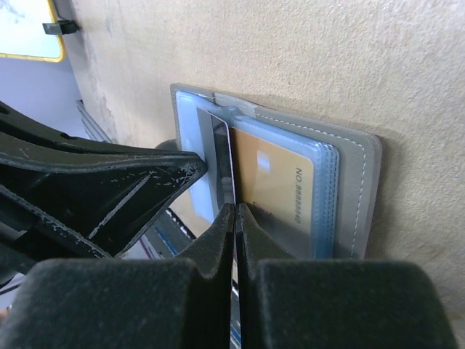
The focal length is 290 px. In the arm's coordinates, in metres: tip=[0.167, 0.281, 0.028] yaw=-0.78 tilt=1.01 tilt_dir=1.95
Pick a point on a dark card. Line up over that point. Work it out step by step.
Dark card: at (221, 156)
Going straight down, the gripper lands at: (262, 197)
Gap right in the picture ~ -0.021 m
Gap up in the picture ~ 0.020 m
Picture right, in the arm's axes = (cos(yaw), sin(yaw)) = (cos(-0.78), sin(-0.78)) = (0.711, -0.703)
Picture up, in the arm's axes = (-sin(yaw), cos(yaw)) = (0.703, 0.711)
Move = gap right * picture right + gap up * picture up = -0.021 * (0.711, -0.703) + 0.020 * (0.703, 0.711) = (-0.001, 0.029) m
Target = tip + move = (0.167, 0.281) + (-0.001, 0.029) = (0.166, 0.310) m
Distance to move = sqrt((-0.001)**2 + 0.029**2) = 0.029 m
Already lined up (within 0.02 m)? 0.029 >= 0.02, so no
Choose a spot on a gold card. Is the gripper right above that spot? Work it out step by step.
Gold card: at (280, 189)
Going straight down, the gripper lands at: (262, 197)
Gap right in the picture ~ 0.026 m
Gap up in the picture ~ 0.025 m
Picture right, in the arm's axes = (cos(yaw), sin(yaw)) = (cos(-0.78), sin(-0.78)) = (0.711, -0.703)
Picture up, in the arm's axes = (-sin(yaw), cos(yaw)) = (0.703, 0.711)
Move = gap right * picture right + gap up * picture up = 0.026 * (0.711, -0.703) + 0.025 * (0.703, 0.711) = (0.036, -0.001) m
Target = tip + move = (0.167, 0.281) + (0.036, -0.001) = (0.203, 0.280) m
Distance to move = sqrt(0.036**2 + (-0.001)**2) = 0.036 m
Lined up (within 0.02 m)? 0.036 >= 0.02, so no
